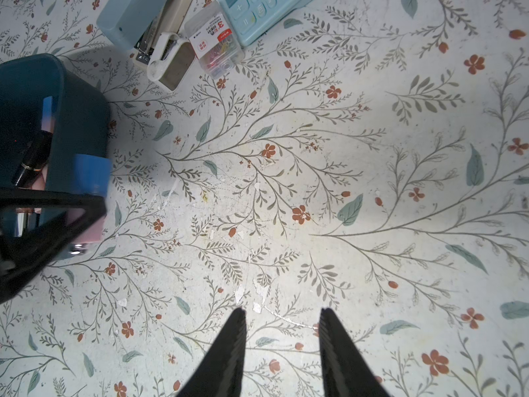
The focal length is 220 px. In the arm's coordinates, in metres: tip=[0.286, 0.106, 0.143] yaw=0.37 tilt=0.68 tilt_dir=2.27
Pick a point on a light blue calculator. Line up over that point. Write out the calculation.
Light blue calculator: at (252, 15)
Where the gripper would land: (320, 273)
Gap right in the picture ≈ -0.069 m
Gap up in the picture ≈ 0.266 m
Picture right, in the arm's axes = (cos(yaw), sin(yaw)) = (cos(0.37), sin(0.37)) = (0.932, 0.362)
Picture up, in the arm's axes = (-sin(yaw), cos(yaw)) = (-0.362, 0.932)
Move = gap right × picture right + gap up × picture up = -0.069 × (0.932, 0.362) + 0.266 × (-0.362, 0.932) = (-0.161, 0.223) m
New position = tip + move = (0.286, 0.106) + (-0.161, 0.223) = (0.125, 0.329) m
Distance to move = √((-0.161)² + 0.223²) = 0.275 m
Lined up already (within 0.02 m)? 0.275 ≥ 0.02, so no
